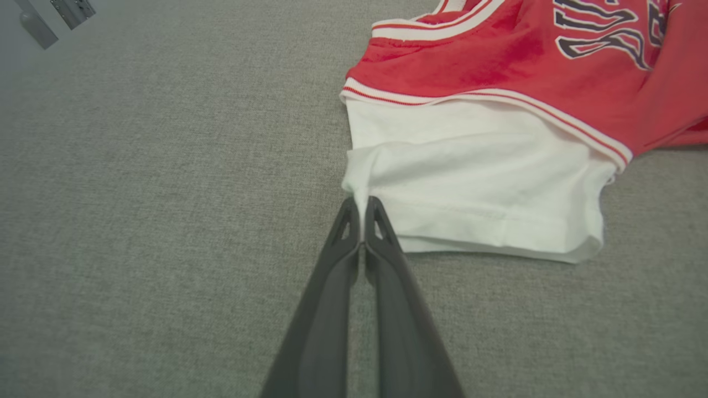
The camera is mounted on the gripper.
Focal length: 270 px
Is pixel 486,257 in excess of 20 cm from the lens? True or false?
False.
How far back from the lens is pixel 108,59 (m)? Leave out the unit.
0.215
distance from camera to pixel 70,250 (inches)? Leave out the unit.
5.1
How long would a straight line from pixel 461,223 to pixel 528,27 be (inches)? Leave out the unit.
5.9
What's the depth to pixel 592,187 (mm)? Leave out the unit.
128
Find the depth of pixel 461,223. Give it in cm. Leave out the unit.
12.1
